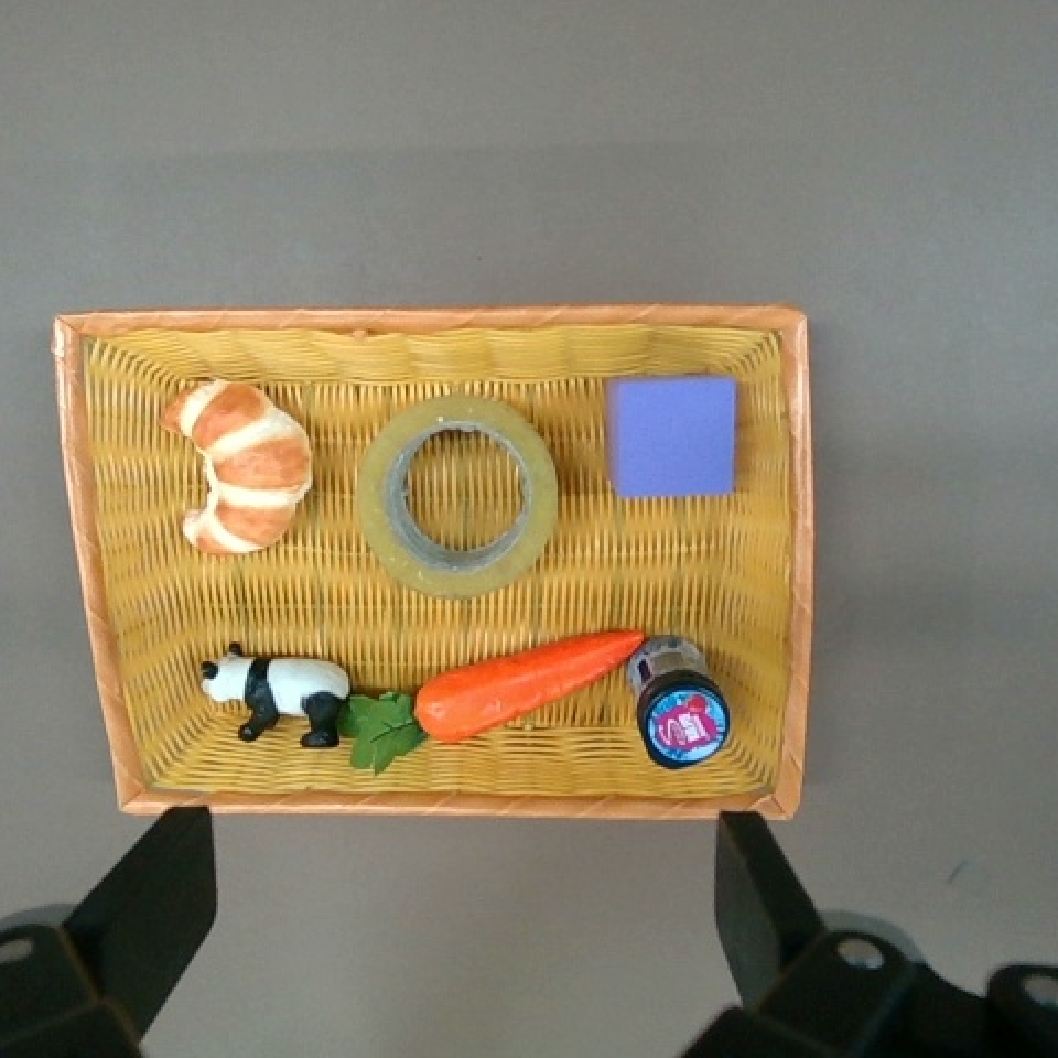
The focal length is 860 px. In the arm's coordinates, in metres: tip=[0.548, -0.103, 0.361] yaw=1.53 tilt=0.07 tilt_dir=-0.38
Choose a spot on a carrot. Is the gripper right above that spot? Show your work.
Carrot: pixel (516, 686)
Going straight down, the gripper lands at: (512, 566)
Gap right in the picture ≈ -0.001 m
Gap up in the picture ≈ -0.078 m
Picture right, in the arm's axes = (cos(yaw), sin(yaw)) = (cos(1.53), sin(1.53)) = (0.041, 0.999)
Picture up, in the arm's axes = (-sin(yaw), cos(yaw)) = (-0.999, 0.041)
Move = gap right × picture right + gap up × picture up = -0.001 × (0.041, 0.999) + (-0.078) × (-0.999, 0.041) = (0.078, -0.004) m
Goal = tip + move = (0.548, -0.103) + (0.078, -0.004) = (0.626, -0.107) m
Length of the move = √(0.078² + (-0.004)²) = 0.078 m
Lined up (within 0.02 m)? 0.078 ≥ 0.02, so no
